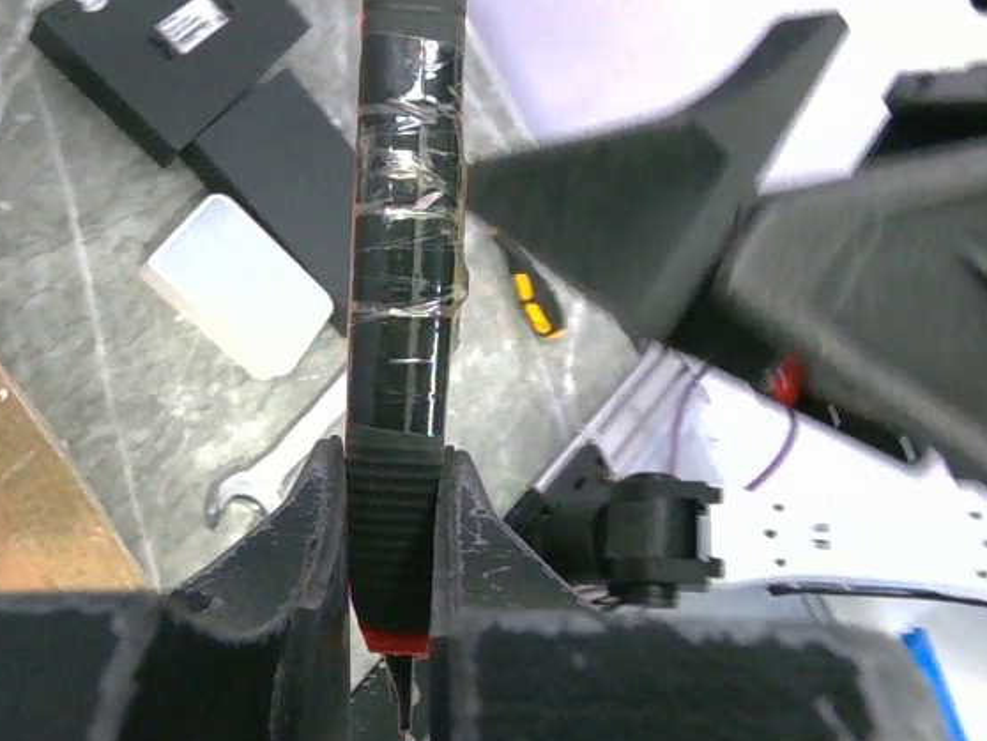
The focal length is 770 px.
Is the gripper opening of 100 mm too narrow to fit around the small white box at (x=218, y=269)? (yes/no) No.
The small white box at (x=218, y=269) doesn't move. Which direction in the frame, up or down, does the black box at (x=177, y=25) have to travel to reach it? down
Which way sideways should the small white box at (x=218, y=269) move so that it sits halfway across the photo horizontally? right
Work out the camera-relative left/right, up/down and forward/back move that takes the black box at (x=177, y=25) to the spot where the wrench at (x=255, y=485) is. Report lengths in millimeters. A rough figure will do. 50 to the right; 280 down; 7 back
